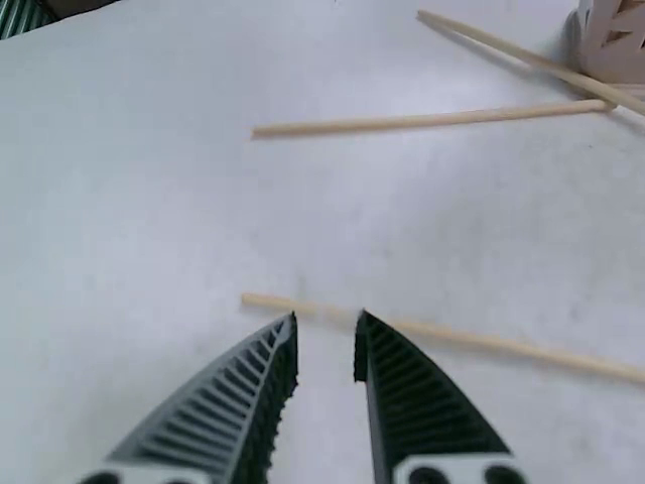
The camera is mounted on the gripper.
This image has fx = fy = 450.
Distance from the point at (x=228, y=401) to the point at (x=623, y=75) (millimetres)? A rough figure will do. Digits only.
241
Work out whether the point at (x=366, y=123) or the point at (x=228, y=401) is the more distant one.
point at (x=366, y=123)
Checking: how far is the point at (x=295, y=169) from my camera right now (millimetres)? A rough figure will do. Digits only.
256
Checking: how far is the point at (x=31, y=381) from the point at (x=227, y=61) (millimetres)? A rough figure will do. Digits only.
227
